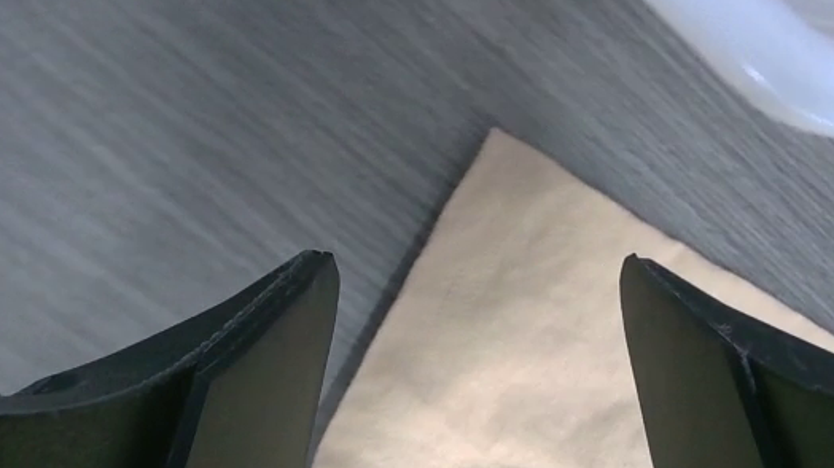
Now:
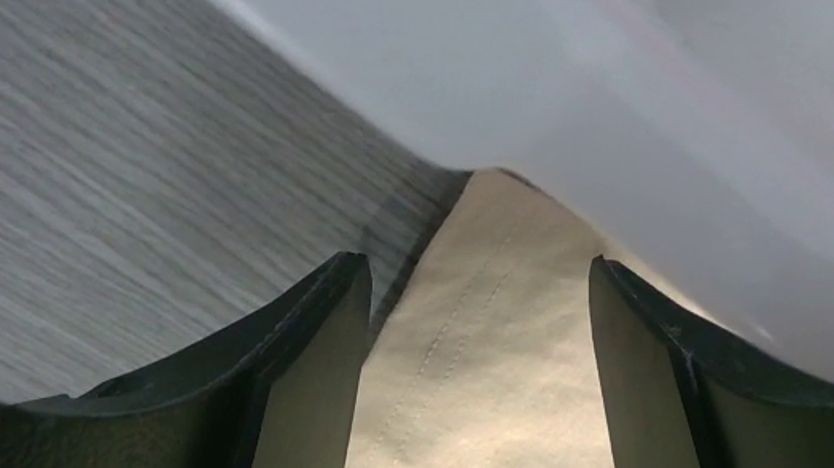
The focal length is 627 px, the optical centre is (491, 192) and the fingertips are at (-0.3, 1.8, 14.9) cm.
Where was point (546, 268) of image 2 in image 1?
[549, 216]
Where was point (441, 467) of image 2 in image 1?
[454, 410]
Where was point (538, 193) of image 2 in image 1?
[544, 153]
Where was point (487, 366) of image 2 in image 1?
[496, 309]
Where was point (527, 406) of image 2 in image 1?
[529, 348]
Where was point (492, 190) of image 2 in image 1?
[505, 147]
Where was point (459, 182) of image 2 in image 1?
[474, 147]
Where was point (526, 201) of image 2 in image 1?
[532, 158]
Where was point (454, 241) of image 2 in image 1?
[471, 194]
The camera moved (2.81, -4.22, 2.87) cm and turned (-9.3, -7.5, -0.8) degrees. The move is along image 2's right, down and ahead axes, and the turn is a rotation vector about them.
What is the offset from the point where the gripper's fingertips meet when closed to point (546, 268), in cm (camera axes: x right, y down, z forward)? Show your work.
Match in image 1: (549, 216)
Lens distortion: small
With the camera's turn undone = (549, 216) rotated by (9.3, 7.5, 0.8) degrees = (635, 115)
Parallax in y = 115 - 268 = -153 px
Pixels from centre = 115 - 192 = -77 px
Depth = (focal length * move down - pixels from centre * move ahead) / parallax = (627 * (-4.22) - (-77) * 2.87) / (-153) = (-2645.94 - (-220.99)) / (-153) = -2424.95 / (-153) = 15.8 cm
Right of the camera = (x - centre x) * depth / focal length = (546 - 491) * 15.8 / 627 = 1.4 cm
Down from the camera = (y - centre y) * depth / focal length = (268 - 192) * 15.8 / 627 = 1.9 cm
Offset = (right, down, depth) - fingertips = (1.4, 1.9, 15.8) - (-0.3, 1.8, 14.9) = (1.7, 0.1, 0.9) cm
If I closed now, would that point be between the fingertips? maybe
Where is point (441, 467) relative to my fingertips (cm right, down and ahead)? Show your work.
Match in image 1: (454, 410)
Lens distortion: small
With the camera's turn undone = (454, 410) rotated by (9.3, 7.5, 0.8) degrees = (534, 301)
Parallax in y = 301 - 467 = -166 px
Pixels from centre = 301 - 192 = 109 px
Depth = (focal length * move down - pixels from centre * move ahead) / parallax = (627 * (-4.22) - 109 * 2.87) / (-166) = (-2645.94 - 312.83) / (-166) = -2958.77 / (-166) = 17.8 cm
Right of the camera = (x - centre x) * depth / focal length = (441 - 491) * 17.8 / 627 = -1.4 cm
Down from the camera = (y - centre y) * depth / focal length = (467 - 192) * 17.8 / 627 = 7.8 cm
Offset = (right, down, depth) - fingertips = (-1.4, 7.8, 17.8) - (-0.3, 1.8, 14.9) = (-1.1, 6.0, 2.9) cm
If I closed now, would that point be between the fingertips? no
